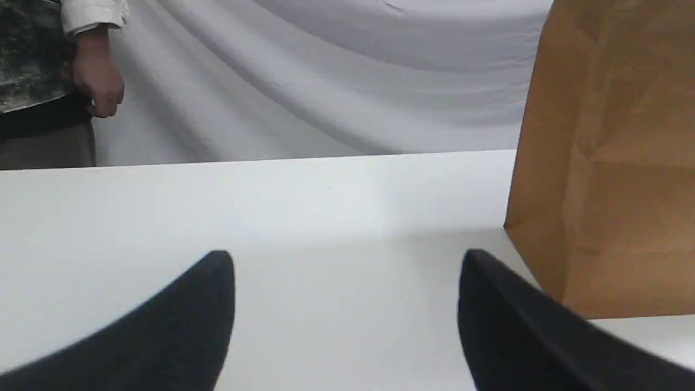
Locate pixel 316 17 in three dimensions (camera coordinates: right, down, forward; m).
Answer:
(-0.060, -0.352, 1.152)

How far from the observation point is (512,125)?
1.307 m

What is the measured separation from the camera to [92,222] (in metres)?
0.557

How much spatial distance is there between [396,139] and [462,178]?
2.217 ft

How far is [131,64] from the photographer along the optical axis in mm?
1166

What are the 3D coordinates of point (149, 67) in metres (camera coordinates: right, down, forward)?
(-0.458, -0.237, 1.174)

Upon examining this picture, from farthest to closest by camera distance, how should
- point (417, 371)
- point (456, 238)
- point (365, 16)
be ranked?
point (365, 16) → point (456, 238) → point (417, 371)

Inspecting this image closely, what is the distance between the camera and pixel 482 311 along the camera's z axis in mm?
104

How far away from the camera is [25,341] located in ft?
1.280

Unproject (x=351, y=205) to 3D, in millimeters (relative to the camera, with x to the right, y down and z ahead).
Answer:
(11, 46, 580)

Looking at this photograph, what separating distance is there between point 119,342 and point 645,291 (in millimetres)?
422

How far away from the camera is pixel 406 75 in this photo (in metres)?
1.227

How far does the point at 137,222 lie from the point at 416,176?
0.345 metres

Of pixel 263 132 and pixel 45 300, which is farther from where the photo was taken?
pixel 263 132

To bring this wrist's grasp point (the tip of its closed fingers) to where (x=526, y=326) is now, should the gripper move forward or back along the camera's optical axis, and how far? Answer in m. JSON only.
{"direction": "back", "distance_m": 0.038}

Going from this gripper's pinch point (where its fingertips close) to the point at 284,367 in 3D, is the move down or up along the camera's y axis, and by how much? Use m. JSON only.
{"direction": "down", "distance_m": 0.118}

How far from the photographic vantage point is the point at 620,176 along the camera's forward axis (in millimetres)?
349

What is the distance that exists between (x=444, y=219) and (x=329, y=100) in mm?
749

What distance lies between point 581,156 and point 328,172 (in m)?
0.356

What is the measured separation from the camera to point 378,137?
1.302m

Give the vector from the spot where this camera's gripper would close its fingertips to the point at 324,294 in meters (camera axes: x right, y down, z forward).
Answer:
(-0.017, 0.083, 0.313)

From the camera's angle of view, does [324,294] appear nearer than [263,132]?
Yes

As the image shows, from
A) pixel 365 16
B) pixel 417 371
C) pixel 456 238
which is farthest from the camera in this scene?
pixel 365 16

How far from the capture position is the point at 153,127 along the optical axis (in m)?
1.235

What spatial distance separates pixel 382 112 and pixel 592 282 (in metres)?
0.918

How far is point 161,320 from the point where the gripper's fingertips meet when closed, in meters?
0.050
